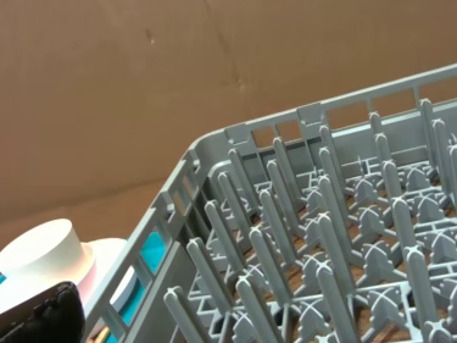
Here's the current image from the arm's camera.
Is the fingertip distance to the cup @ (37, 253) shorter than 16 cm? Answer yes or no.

No

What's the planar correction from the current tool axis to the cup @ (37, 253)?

Left by 22.6 cm, then down by 16.8 cm

